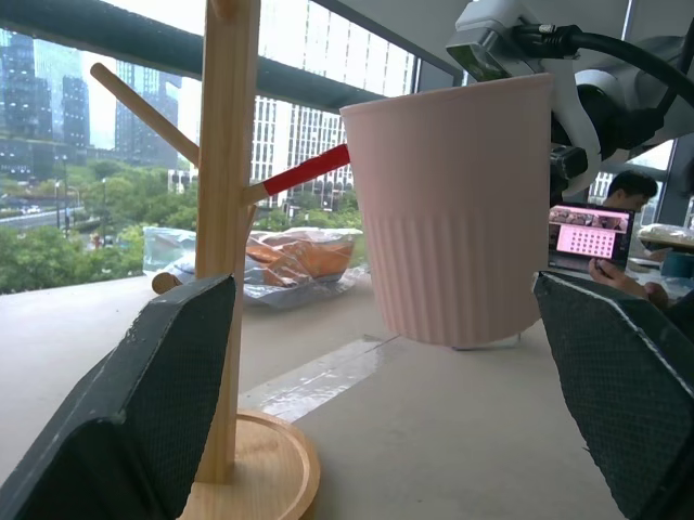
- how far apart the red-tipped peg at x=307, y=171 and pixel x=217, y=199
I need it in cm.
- about 4.4 centimetres
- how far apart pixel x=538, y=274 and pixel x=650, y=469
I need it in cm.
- about 4.4 centimetres
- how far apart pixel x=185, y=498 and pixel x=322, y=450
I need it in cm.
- about 20.8 centimetres
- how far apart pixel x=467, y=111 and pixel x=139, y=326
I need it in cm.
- about 13.0 centimetres
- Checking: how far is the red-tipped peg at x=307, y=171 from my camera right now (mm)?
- about 205 millimetres
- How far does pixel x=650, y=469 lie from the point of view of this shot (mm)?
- about 63 millimetres
